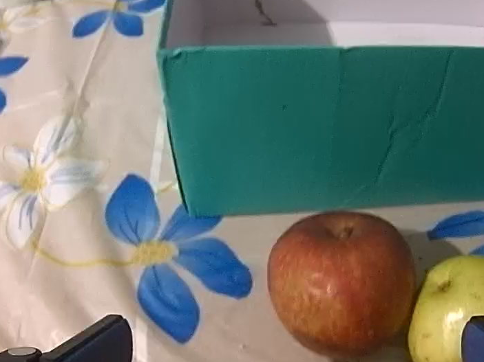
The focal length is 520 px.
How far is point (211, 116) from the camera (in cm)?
22.7
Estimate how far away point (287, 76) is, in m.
0.214
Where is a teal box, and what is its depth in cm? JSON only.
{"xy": [345, 53], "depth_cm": 20.7}
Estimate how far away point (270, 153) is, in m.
0.248
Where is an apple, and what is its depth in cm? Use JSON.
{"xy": [341, 270], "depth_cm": 19.5}
